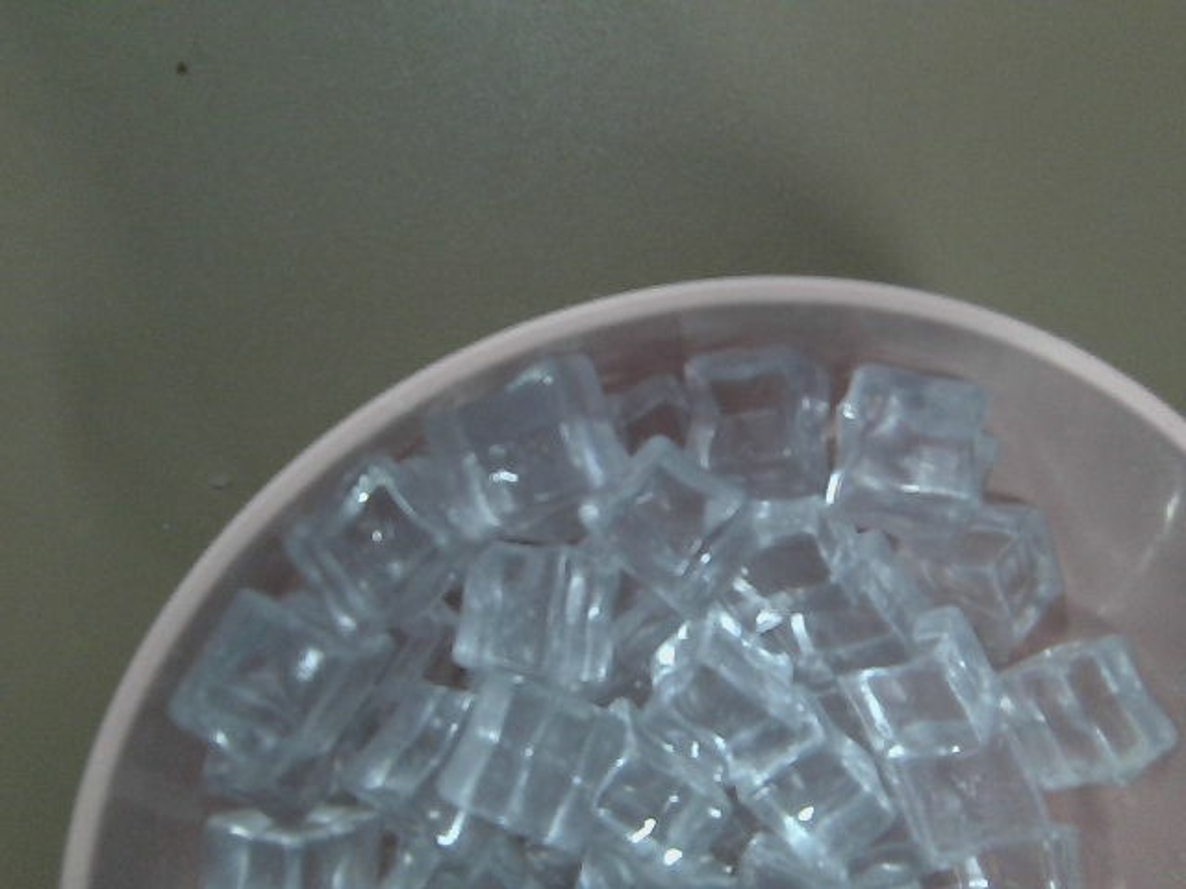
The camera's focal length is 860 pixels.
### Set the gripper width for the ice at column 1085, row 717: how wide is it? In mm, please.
27 millimetres

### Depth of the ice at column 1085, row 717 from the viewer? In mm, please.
170 millimetres

